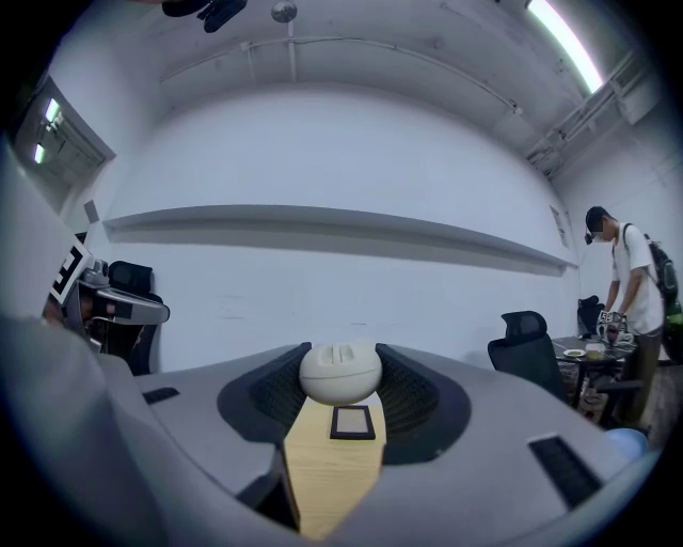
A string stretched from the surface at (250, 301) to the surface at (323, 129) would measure 41.5 inches.
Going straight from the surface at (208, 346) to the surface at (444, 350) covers 47.0 inches.
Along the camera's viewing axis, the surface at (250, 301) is 26.5 inches out.
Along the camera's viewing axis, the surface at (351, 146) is 30.9 inches out.
